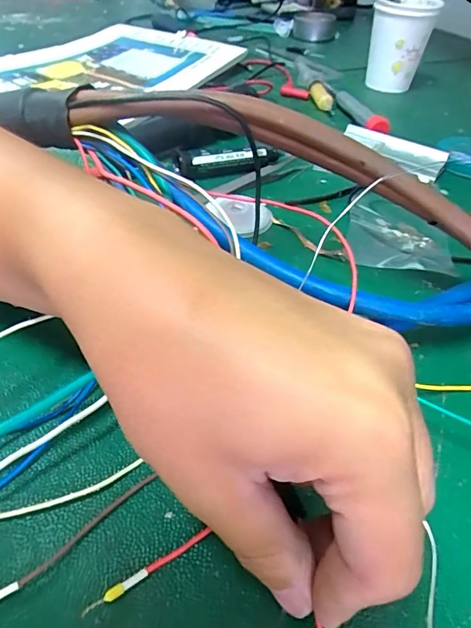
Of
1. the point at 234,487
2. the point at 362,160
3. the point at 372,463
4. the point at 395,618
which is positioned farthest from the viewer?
the point at 362,160

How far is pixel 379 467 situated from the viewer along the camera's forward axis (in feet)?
0.34

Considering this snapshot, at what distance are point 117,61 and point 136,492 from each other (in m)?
0.58

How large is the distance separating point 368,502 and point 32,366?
0.599ft

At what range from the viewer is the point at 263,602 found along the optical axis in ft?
0.53

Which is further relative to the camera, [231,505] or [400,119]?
[400,119]

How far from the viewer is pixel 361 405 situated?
10.4 centimetres

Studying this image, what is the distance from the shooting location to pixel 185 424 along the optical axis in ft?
0.38

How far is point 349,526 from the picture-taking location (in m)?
0.11

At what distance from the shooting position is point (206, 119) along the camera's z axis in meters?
0.25

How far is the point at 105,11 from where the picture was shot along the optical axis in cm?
85.0

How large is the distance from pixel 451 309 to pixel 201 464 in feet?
0.56

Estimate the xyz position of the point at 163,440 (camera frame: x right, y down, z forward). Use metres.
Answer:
(-0.019, 0.033, 0.120)

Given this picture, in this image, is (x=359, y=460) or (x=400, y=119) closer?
(x=359, y=460)

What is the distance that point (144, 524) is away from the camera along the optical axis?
0.18 metres

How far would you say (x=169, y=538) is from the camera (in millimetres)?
175

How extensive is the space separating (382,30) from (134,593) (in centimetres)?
63.2

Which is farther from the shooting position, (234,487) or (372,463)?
(234,487)

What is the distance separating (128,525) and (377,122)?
42.0 cm

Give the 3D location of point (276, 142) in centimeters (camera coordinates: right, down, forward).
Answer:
(2.2, -9.3, 25.3)

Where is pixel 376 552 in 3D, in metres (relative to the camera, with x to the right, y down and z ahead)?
(0.034, 0.058, 0.112)

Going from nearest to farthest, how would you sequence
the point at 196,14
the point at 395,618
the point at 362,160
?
1. the point at 395,618
2. the point at 362,160
3. the point at 196,14

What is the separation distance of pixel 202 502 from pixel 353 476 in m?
0.05
